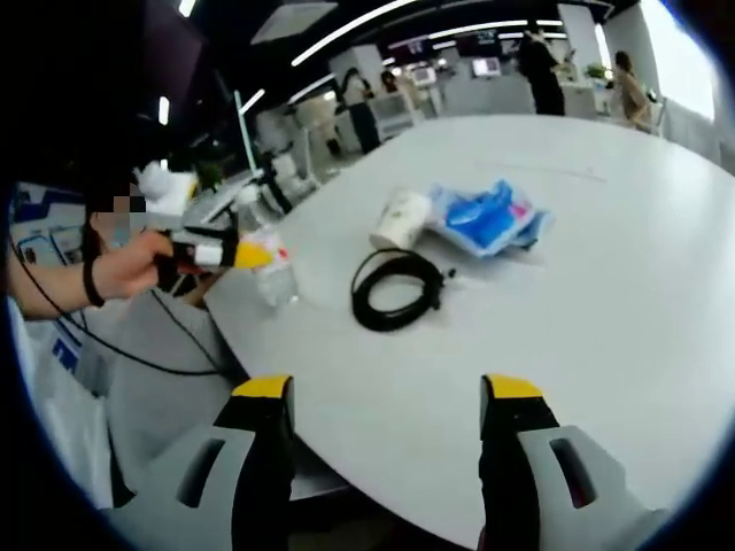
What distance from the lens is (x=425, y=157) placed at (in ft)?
1.969

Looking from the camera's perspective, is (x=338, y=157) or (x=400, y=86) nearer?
(x=400, y=86)

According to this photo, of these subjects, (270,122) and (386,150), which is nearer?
(386,150)

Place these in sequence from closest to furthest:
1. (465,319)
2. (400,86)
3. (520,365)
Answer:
(520,365) < (465,319) < (400,86)

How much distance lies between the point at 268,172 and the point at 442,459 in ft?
2.606

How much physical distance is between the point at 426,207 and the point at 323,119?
4.540m

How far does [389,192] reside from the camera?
0.503m

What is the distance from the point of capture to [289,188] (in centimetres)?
162.9

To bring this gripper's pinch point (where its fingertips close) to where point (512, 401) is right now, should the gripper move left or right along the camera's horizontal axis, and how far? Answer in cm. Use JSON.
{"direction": "right", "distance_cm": 4.1}

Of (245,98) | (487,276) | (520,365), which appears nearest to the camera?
(520,365)

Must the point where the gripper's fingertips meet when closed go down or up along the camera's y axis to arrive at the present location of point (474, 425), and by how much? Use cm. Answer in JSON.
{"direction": "down", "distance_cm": 6.8}

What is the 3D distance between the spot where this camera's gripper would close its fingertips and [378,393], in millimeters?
97

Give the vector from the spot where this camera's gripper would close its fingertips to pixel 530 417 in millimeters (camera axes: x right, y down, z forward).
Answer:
(43, -3, -65)

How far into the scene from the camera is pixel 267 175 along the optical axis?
665mm

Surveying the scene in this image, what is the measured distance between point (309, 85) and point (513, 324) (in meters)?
5.058

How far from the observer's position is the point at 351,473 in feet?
0.494

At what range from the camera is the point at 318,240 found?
454mm

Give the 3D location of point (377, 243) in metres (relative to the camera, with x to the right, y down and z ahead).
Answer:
(-0.002, -0.034, 0.319)

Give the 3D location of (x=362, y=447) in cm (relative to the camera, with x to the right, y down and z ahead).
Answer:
(-1.4, 15.2, 16.8)

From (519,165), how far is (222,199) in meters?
0.698

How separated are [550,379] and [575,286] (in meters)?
0.110

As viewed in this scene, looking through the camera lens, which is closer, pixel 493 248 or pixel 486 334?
pixel 486 334

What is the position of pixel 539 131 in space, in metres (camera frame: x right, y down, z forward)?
(0.493, -0.425, 0.537)

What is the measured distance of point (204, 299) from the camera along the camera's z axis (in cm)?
47.4

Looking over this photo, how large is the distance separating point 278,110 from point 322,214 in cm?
484.7

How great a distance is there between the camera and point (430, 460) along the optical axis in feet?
0.469

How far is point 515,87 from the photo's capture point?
28.54 inches
